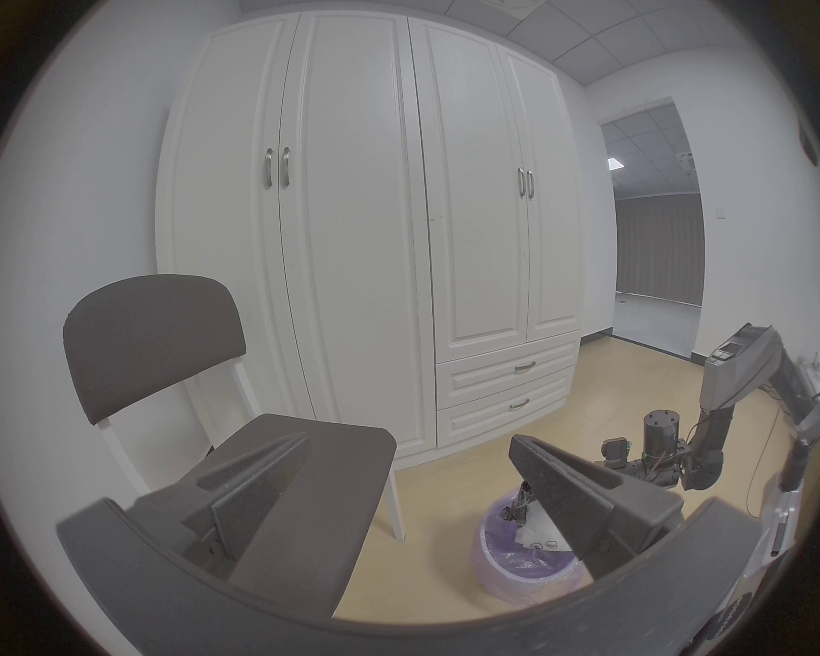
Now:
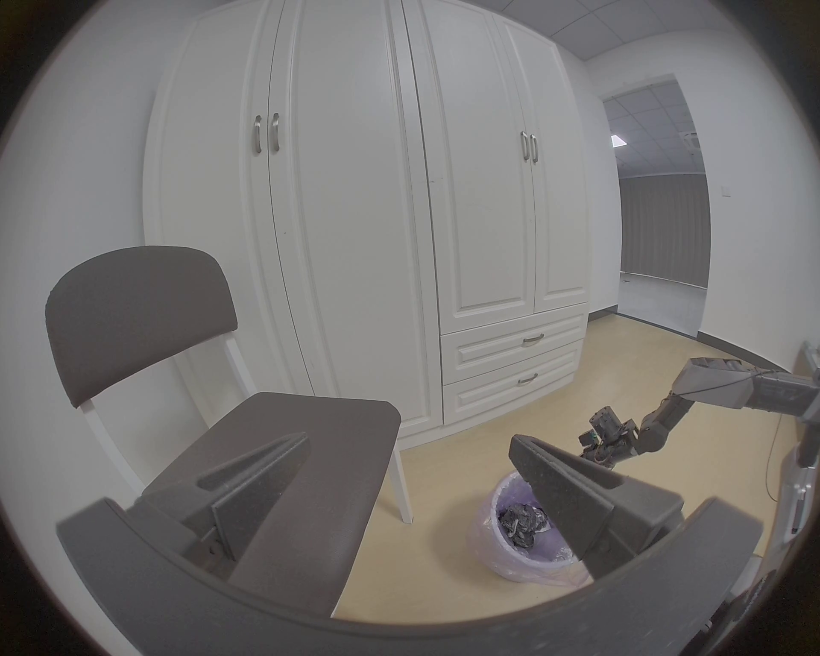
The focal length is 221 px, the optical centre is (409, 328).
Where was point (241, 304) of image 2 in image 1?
[249, 329]
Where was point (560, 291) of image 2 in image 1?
[552, 320]
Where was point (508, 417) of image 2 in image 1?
[500, 440]
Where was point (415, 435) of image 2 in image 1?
[410, 456]
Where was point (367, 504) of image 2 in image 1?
[365, 520]
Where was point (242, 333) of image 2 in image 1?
[250, 358]
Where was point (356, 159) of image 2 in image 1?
[361, 197]
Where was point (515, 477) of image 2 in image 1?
[505, 498]
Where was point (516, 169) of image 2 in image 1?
[512, 205]
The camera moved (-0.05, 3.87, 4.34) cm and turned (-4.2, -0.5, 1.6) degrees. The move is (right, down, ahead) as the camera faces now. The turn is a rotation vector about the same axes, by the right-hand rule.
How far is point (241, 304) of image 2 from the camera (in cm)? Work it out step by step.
In image 1: (249, 329)
Lens distortion: too large to triangulate
Depth by eye ~ 47.7 cm
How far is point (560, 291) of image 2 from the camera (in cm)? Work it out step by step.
In image 1: (552, 320)
Lens distortion: too large to triangulate
Depth by eye ~ 78.5 cm
